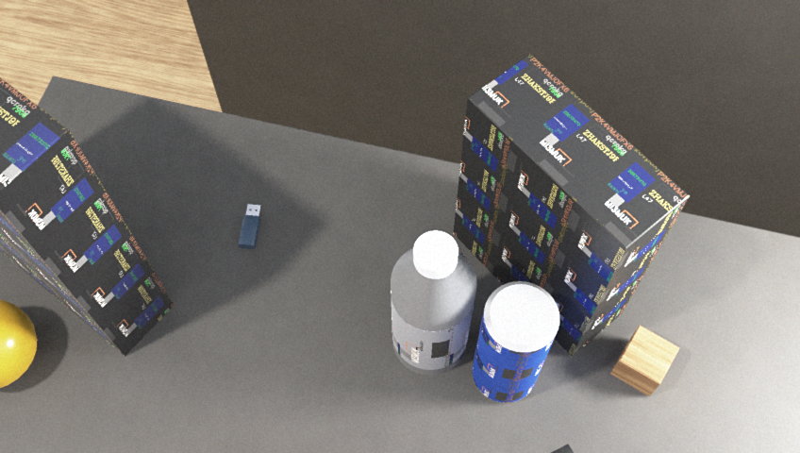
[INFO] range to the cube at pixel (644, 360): 72.2 centimeters
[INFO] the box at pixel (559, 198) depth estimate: 60.5 centimeters
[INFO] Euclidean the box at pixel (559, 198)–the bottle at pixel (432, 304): 11.5 centimeters
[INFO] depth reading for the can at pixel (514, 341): 62.6 centimeters
